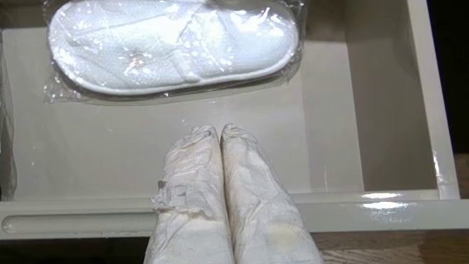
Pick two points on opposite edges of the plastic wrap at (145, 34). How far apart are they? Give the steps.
Real size ~ 28.8 cm
Opposite edges: (49, 40), (304, 26)
Apparent size = sqrt((304 - 49)**2 + (40 - 26)**2) = 255 px
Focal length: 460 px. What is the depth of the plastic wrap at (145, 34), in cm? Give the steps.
Depth = focal length * real size / apparent size = 460 * 28.8 / 255 = 52.0 cm
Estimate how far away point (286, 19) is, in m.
0.501
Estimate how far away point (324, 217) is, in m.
0.321
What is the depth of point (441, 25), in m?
0.968
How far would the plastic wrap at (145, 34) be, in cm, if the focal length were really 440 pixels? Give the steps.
Depth = focal length * real size / apparent size = 440 * 28.8 / 255 = 49.7 cm
